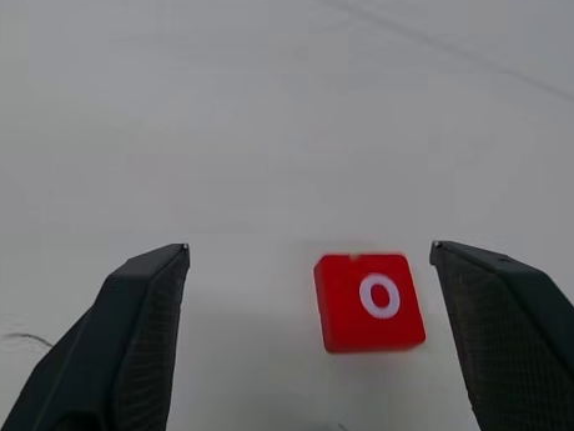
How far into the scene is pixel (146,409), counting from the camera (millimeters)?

70

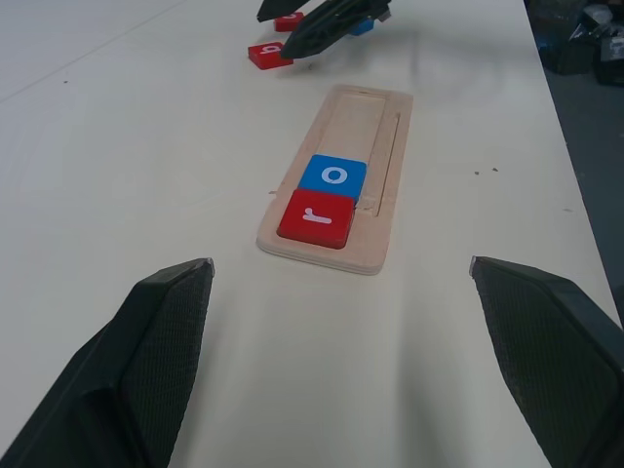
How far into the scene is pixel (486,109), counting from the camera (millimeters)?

317

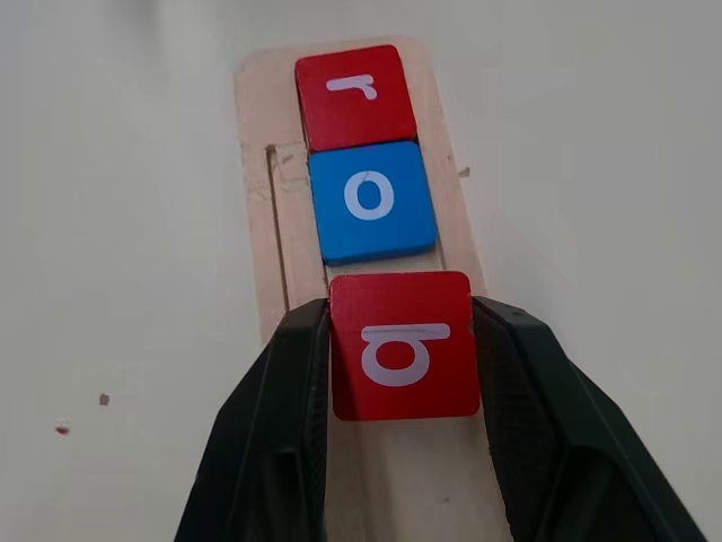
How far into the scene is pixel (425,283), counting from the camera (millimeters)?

97

